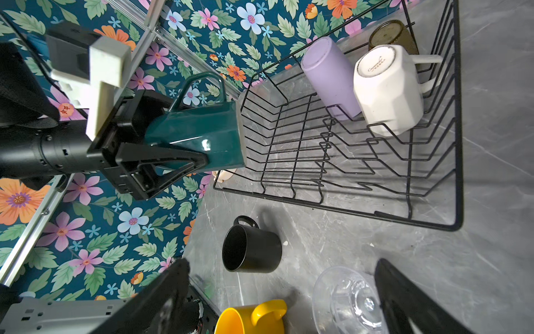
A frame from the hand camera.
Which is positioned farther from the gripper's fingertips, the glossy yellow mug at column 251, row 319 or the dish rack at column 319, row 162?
the dish rack

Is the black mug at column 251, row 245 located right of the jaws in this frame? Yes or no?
no

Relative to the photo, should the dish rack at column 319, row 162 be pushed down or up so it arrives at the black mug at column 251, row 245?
down

